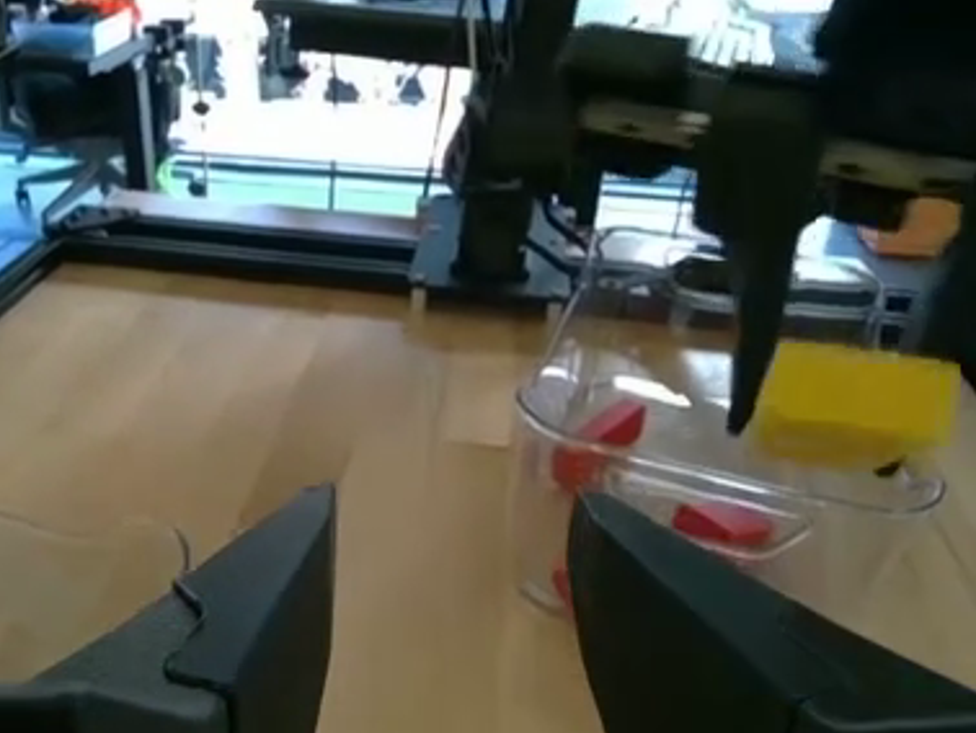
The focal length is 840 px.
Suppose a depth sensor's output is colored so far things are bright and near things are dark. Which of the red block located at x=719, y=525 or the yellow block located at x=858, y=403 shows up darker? the yellow block
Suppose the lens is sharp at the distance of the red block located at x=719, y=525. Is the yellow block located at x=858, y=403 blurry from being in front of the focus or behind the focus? in front of the focus
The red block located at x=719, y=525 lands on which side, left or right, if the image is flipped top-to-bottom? right
